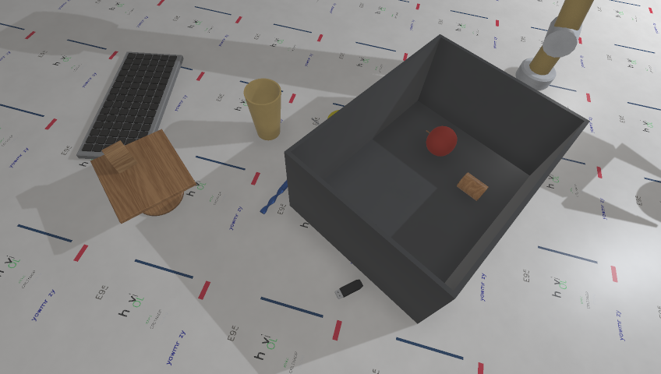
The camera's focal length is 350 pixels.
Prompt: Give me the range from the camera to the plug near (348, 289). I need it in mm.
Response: Looks like 579 millimeters.

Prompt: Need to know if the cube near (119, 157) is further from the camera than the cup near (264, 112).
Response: nope

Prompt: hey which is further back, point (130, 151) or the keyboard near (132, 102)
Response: The keyboard near (132, 102) is the farther one.

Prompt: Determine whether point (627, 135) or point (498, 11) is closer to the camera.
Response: That would be point (627, 135).

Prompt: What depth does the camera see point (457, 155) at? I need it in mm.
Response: Estimated at 739 millimeters.

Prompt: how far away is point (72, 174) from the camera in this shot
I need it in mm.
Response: Maybe 673 millimeters.

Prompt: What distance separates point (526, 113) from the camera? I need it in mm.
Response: That's 642 millimeters.

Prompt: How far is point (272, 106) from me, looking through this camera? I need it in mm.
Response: 646 millimeters or so.

